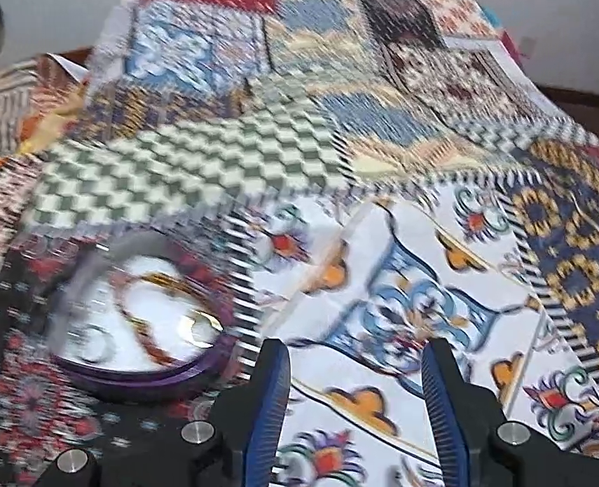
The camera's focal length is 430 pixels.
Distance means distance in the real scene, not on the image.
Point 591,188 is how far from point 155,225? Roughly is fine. From point 155,225 to point 591,188 it is 34 centimetres.
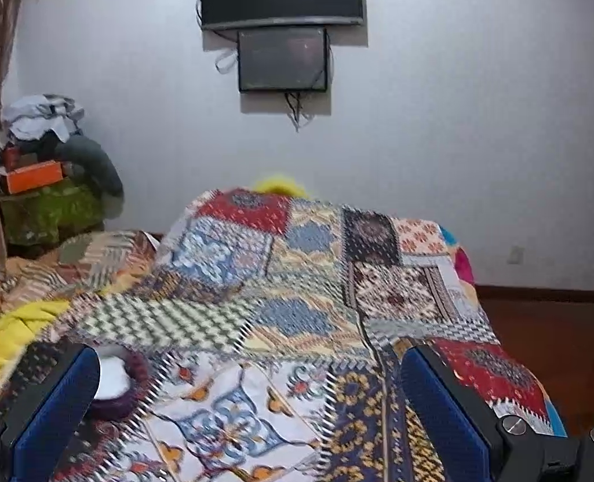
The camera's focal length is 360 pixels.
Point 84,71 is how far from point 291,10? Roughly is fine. From point 291,10 to point 84,71 it is 116 centimetres.
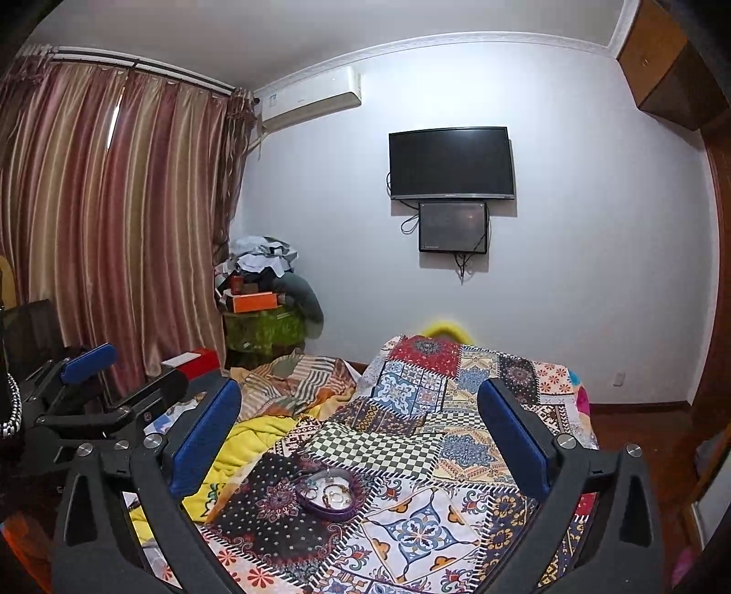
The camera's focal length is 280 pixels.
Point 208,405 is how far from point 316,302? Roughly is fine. From point 316,302 to point 208,405 it is 183 centimetres.
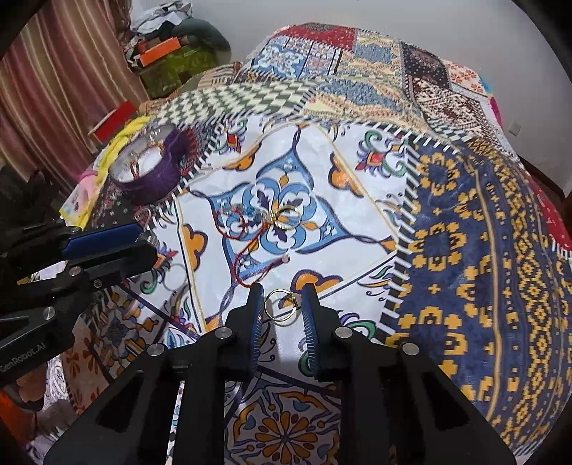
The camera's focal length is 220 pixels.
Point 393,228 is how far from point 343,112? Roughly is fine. From point 343,112 to point 393,228 it is 13 centimetres.
